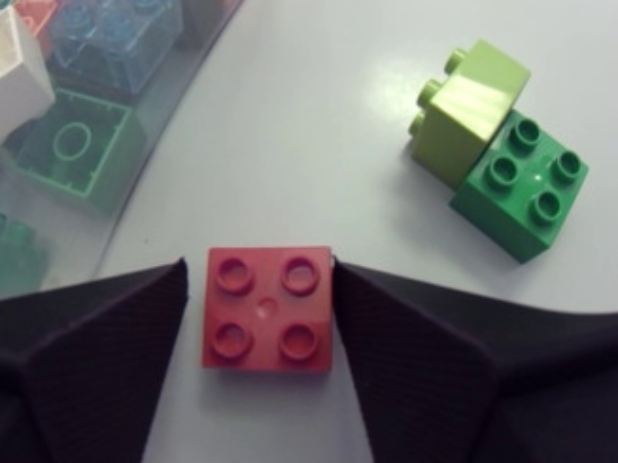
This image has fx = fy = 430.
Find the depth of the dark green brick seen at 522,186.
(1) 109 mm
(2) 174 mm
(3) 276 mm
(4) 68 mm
(1)
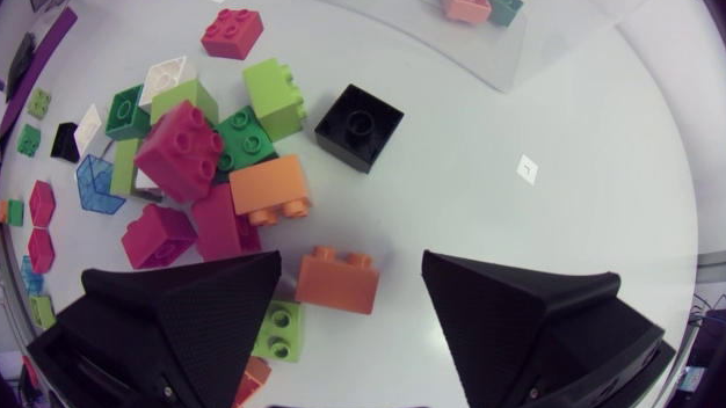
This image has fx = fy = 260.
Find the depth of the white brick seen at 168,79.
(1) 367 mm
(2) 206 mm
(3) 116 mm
(3)
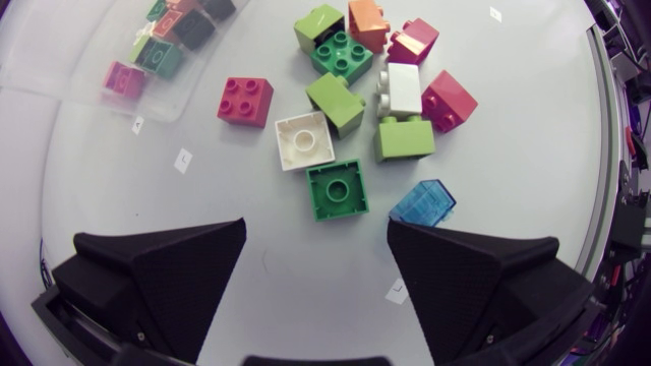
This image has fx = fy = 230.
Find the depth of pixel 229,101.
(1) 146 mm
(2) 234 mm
(1)
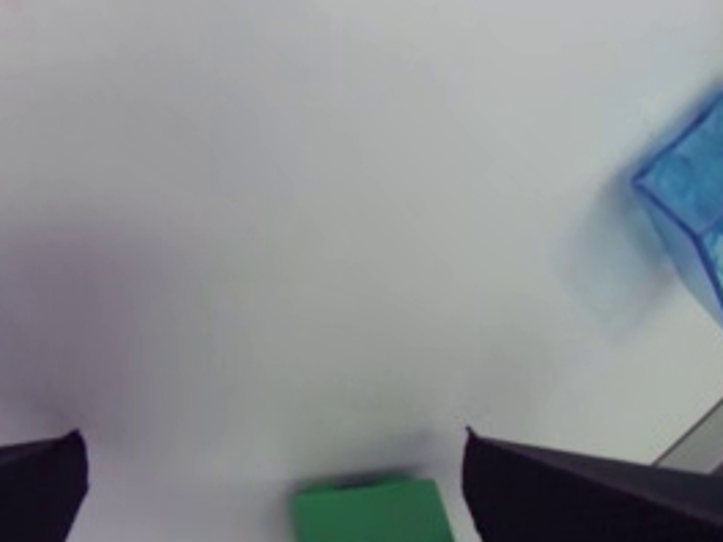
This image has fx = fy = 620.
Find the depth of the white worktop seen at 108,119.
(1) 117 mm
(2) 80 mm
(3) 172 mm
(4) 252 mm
(2)
